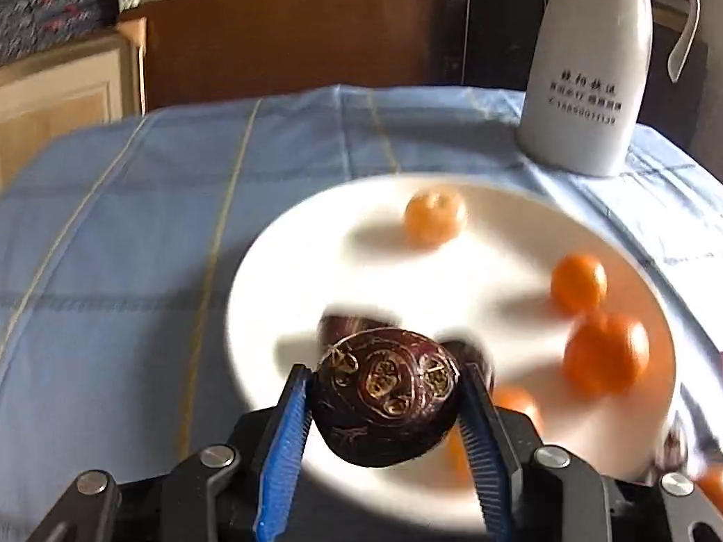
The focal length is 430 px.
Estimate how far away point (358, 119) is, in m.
0.506
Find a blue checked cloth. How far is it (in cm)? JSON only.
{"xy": [59, 342], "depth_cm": 21.7}
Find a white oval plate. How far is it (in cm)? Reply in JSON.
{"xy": [337, 254], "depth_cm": 28.3}
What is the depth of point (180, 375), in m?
0.213
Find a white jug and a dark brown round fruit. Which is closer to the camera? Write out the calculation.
White jug: pixel (584, 94), depth: about 38.4 cm
Dark brown round fruit: pixel (383, 389), depth: about 10.5 cm
Compare the depths: 10.5 < 38.4
Closer to the camera: dark brown round fruit
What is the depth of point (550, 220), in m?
0.301
